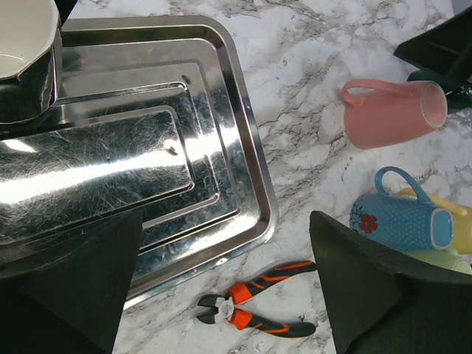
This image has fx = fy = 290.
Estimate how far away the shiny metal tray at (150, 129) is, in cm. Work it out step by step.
Real span ≈ 26.9 cm
Edges: (131, 18), (140, 301)
Apparent span = sqrt((140 - 131)^2 + (301 - 18)^2) = 283 px
Depth = focal length * real span / apparent span = 290 * 26.9 / 283 = 27.6 cm
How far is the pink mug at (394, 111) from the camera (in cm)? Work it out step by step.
Real span ≈ 7.6 cm
Edges: (392, 83), (398, 142)
Apparent span = sqrt((398 - 392)^2 + (142 - 83)^2) = 59 px
Depth = focal length * real span / apparent span = 290 * 7.6 / 59 = 37.4 cm
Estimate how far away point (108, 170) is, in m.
0.267
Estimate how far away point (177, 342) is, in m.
0.293
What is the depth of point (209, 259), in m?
0.303
